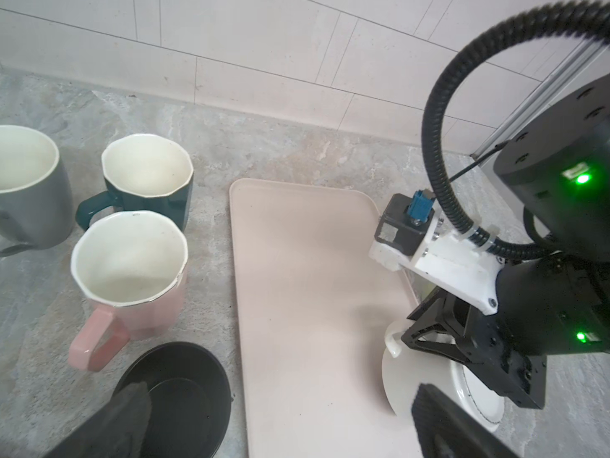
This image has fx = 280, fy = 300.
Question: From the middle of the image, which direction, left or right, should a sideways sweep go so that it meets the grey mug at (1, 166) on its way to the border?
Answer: left

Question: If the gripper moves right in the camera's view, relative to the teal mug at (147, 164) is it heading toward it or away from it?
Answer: away from it

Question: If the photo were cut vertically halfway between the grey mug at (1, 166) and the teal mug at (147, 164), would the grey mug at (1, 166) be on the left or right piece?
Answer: left

